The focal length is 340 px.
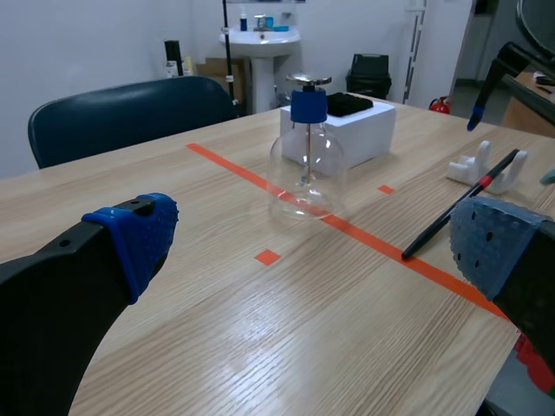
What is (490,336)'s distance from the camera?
264mm

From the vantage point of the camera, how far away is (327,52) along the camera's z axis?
2.434 metres

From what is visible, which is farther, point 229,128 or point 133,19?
point 133,19

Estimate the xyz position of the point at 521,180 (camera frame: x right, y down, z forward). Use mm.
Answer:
(352, -49, 494)

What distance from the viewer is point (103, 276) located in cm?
8.1

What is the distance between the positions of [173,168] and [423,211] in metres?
0.357

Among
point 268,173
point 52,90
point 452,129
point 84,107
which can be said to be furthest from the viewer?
point 52,90

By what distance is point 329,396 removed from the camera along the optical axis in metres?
0.223

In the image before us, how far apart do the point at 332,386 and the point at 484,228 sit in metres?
0.178

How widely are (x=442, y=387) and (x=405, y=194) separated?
27.4cm

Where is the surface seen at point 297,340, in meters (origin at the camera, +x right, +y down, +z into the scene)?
(0.013, 0.096, 0.259)

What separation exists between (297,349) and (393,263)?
13.8 cm

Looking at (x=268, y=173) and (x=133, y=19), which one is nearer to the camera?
(x=268, y=173)

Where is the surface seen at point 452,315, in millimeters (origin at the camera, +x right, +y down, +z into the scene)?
(143, 85, 281)

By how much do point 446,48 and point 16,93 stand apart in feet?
8.373

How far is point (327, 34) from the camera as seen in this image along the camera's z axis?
2.376 meters

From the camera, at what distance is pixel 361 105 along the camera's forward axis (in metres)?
0.517

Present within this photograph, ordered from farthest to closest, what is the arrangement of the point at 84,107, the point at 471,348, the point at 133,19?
the point at 133,19, the point at 84,107, the point at 471,348

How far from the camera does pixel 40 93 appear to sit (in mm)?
1248

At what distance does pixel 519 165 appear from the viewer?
434mm

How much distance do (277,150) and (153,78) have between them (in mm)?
1735

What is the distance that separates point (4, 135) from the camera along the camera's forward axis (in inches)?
45.58

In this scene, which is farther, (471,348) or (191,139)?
(191,139)
